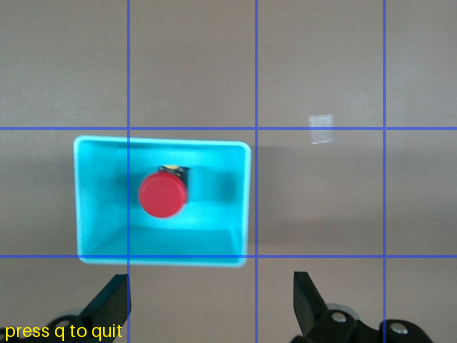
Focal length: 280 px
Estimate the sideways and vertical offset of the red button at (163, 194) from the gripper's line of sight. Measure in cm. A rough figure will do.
I'd say 5 centimeters to the left and 4 centimeters up.

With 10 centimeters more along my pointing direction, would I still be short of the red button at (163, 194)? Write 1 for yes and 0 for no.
0

